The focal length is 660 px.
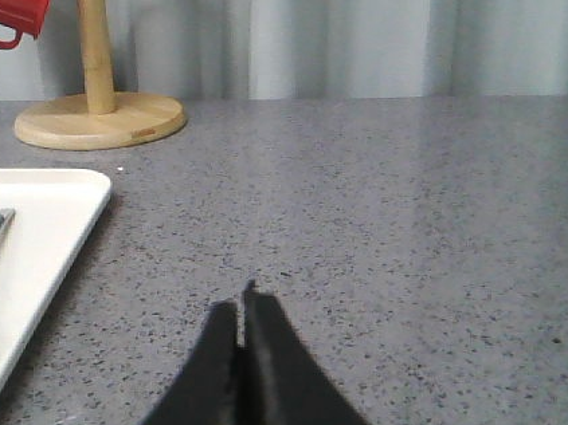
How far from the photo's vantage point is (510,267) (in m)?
0.36

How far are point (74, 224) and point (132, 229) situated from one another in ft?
0.12

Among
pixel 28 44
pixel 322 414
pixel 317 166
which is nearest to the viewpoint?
pixel 322 414

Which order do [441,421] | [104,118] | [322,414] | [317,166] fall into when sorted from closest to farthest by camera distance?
[322,414] < [441,421] < [317,166] < [104,118]

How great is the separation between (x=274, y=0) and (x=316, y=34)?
0.06 metres

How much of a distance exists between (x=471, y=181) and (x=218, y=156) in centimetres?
18.5

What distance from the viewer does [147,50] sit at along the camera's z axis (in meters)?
0.64

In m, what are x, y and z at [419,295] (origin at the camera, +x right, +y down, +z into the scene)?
(0.065, 0.040, 0.330)

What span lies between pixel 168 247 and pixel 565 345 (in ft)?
0.66

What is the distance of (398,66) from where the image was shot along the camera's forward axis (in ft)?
2.16

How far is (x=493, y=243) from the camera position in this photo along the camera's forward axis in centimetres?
38.2

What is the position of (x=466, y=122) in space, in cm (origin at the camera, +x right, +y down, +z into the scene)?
(15.8, -7.9, 58.7)

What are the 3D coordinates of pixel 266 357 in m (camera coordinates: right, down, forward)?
(-0.002, 0.020, 0.092)

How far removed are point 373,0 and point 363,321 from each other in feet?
1.36

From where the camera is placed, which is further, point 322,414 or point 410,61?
point 410,61

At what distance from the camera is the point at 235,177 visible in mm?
465

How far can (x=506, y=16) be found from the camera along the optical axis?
0.65 m

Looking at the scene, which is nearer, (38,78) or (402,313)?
(402,313)

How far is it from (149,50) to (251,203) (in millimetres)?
285

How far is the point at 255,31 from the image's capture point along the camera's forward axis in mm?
635

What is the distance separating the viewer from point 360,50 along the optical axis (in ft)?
2.15

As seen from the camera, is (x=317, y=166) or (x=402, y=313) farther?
(x=317, y=166)

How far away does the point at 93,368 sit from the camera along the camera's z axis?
10.79 inches
